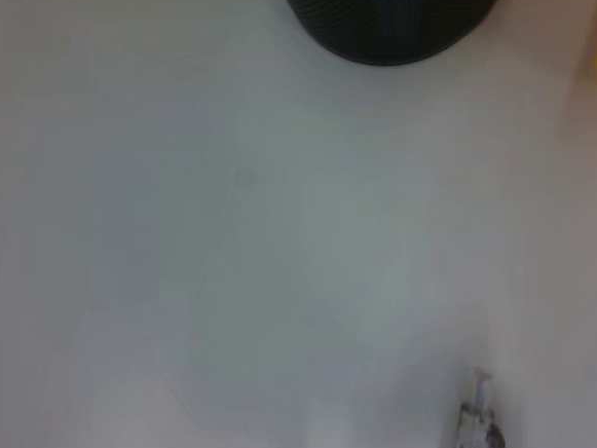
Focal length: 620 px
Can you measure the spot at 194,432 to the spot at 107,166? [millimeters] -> 107
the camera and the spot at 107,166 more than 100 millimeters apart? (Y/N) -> Y
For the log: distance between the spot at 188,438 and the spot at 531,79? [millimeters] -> 178
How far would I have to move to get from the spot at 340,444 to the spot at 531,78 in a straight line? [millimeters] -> 143
